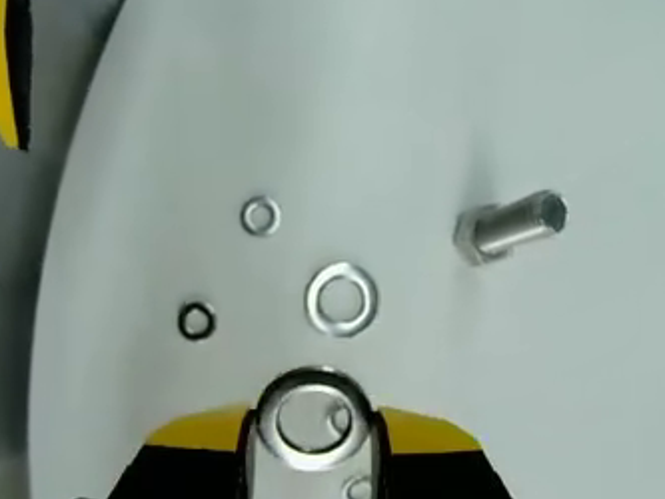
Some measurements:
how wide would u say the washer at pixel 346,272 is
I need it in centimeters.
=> About 3.4 cm.
